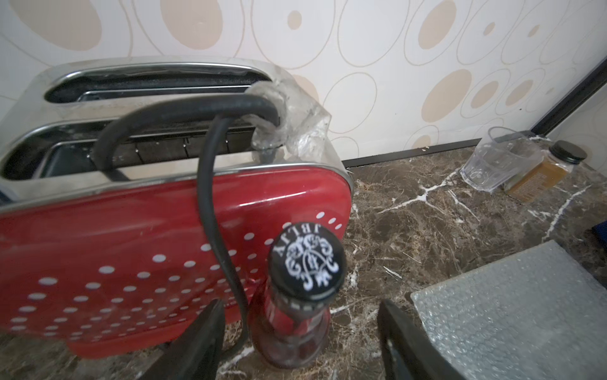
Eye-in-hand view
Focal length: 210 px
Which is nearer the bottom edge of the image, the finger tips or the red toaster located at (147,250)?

The finger tips are closer to the bottom edge than the red toaster located at (147,250).

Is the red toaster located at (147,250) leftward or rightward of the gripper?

The red toaster located at (147,250)? left.

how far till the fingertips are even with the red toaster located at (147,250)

It's 2.2cm.

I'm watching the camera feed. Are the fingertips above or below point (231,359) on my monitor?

In the picture, the fingertips are above point (231,359).

